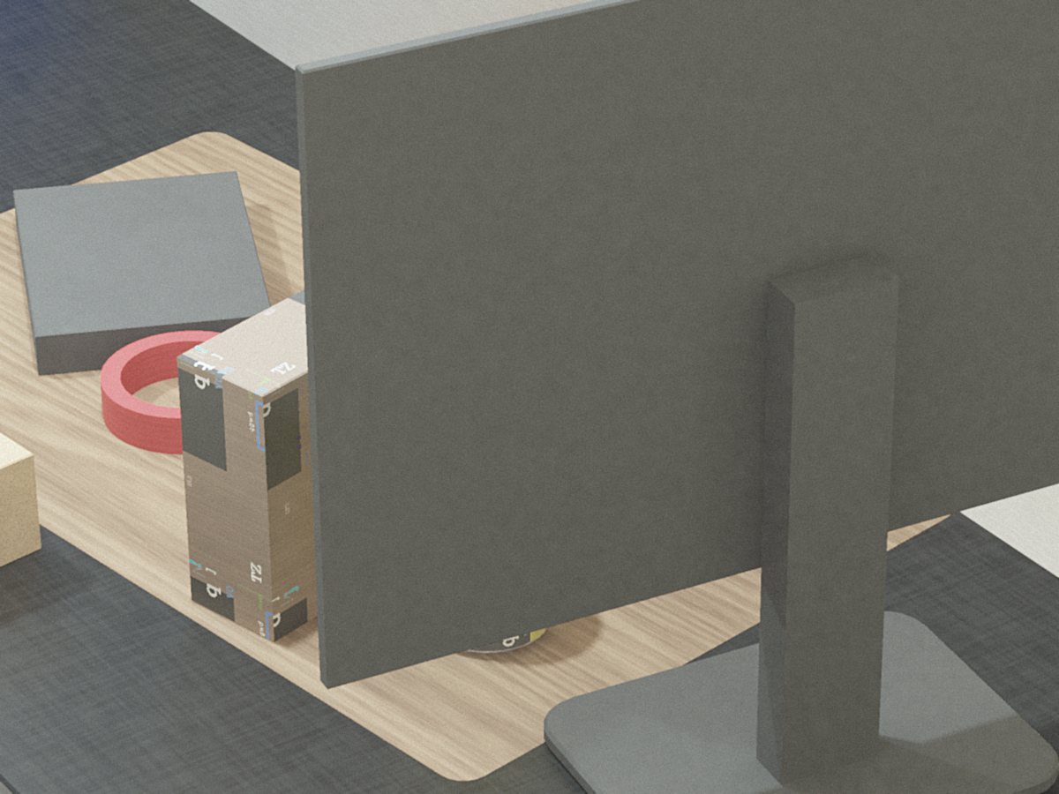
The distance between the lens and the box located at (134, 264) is 2.41 metres.
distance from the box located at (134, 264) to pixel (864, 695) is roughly 0.63 metres
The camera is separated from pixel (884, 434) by 1.91 metres.
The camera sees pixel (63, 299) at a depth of 2.38 metres.
